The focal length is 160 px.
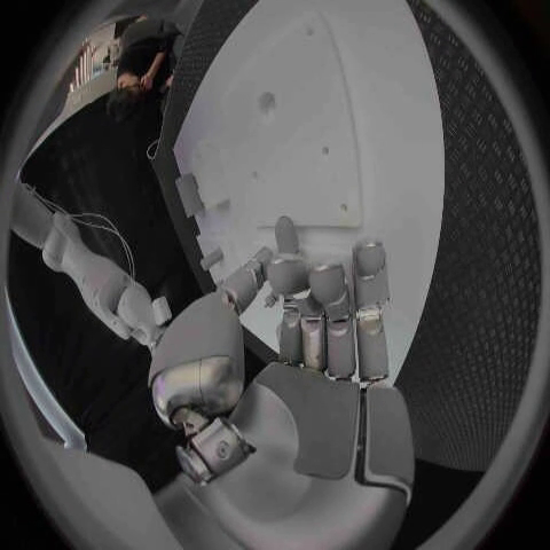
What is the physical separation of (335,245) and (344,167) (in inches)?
1.92

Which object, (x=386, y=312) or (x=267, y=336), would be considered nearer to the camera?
(x=386, y=312)

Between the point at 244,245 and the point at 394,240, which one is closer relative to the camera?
the point at 394,240

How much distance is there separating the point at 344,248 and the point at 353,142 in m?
0.06

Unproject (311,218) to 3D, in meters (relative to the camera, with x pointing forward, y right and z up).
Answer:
(0.114, 0.025, 0.035)

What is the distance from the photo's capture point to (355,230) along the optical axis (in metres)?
0.10

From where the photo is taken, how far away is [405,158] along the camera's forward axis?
60mm

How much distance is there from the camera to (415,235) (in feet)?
0.24

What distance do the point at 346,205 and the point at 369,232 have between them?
2.2 cm

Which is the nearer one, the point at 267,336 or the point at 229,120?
the point at 229,120

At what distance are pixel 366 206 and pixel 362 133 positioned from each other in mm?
37

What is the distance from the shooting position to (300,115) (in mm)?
82

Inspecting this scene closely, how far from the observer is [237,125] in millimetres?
121

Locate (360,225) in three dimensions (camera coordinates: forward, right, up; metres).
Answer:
(0.090, 0.052, 0.026)

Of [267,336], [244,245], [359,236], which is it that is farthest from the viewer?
[267,336]

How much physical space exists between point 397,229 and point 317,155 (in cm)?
6.3

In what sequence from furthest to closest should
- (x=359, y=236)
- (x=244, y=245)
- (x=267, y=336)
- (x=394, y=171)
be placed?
(x=267, y=336)
(x=244, y=245)
(x=359, y=236)
(x=394, y=171)

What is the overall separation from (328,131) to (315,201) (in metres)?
0.04

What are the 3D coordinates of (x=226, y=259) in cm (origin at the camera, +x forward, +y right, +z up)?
(24.2, -8.4, 2.1)

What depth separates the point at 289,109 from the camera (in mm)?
84

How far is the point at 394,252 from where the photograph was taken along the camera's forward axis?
87 millimetres

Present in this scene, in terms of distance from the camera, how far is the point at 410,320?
95 mm

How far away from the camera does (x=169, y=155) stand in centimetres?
29.3
